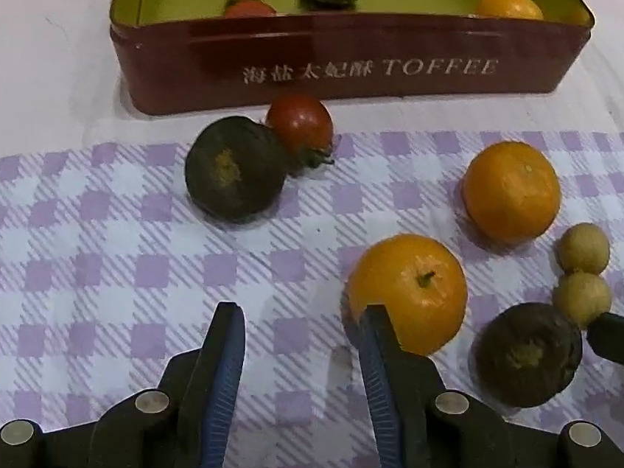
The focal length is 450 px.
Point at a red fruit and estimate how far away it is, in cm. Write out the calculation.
Pixel: (302, 123)
Edges: (282, 96), (326, 161)
Span in pixels = sqrt((326 - 282)^2 + (161 - 96)^2) = 78 px
Physical span ≈ 3.1 cm
Distance = focal length * physical span / span in pixels = 450 * 3.1 / 78 = 17.9 cm
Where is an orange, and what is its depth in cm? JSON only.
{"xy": [412, 276], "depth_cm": 13.6}
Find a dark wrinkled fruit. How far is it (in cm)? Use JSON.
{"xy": [527, 352], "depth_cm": 13.5}
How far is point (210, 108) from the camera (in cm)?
20.0
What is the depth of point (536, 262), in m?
0.17
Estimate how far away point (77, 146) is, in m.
0.19
